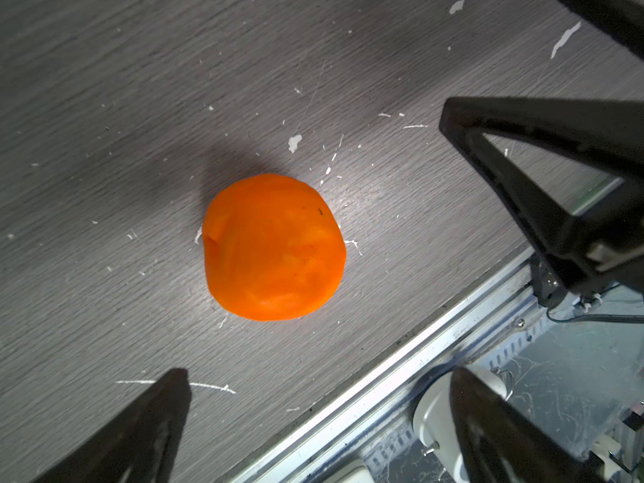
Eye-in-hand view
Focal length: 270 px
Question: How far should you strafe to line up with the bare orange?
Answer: left 1.5 centimetres

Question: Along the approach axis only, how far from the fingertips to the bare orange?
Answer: 3.4 centimetres

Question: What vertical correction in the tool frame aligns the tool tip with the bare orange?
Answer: up 3.3 centimetres

